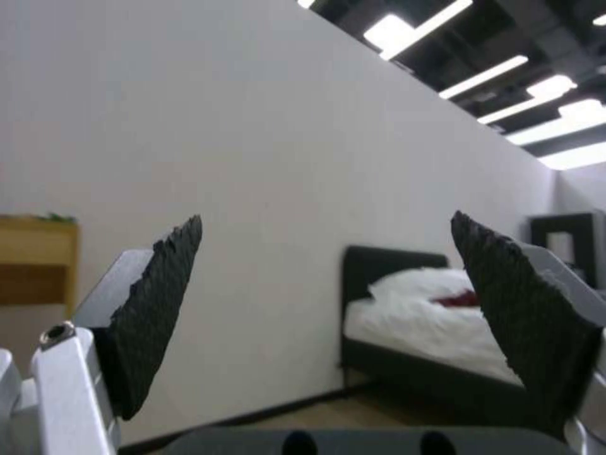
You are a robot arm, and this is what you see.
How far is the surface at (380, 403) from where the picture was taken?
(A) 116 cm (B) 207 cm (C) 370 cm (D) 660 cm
B
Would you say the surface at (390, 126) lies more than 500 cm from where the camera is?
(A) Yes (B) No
B
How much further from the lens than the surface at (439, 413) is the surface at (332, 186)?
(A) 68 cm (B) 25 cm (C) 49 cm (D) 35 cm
D
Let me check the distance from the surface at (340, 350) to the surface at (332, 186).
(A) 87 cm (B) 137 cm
A
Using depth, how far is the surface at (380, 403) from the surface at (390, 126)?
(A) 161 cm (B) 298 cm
A
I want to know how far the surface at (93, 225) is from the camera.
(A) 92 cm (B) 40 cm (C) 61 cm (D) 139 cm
D
